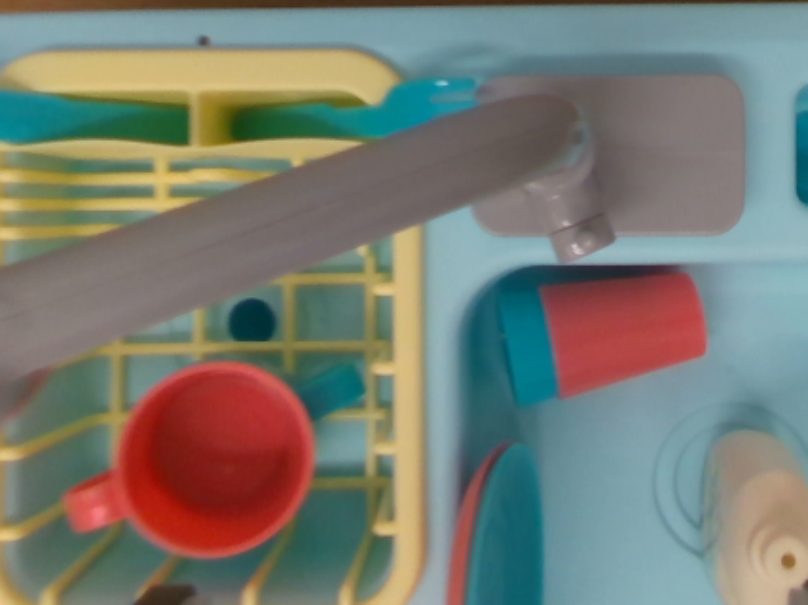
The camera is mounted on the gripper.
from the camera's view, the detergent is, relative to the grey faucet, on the right.
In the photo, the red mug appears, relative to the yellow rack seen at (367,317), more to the left.
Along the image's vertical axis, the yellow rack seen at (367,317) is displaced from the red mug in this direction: up.
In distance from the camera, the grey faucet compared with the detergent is closer.
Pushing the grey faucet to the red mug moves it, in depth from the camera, farther
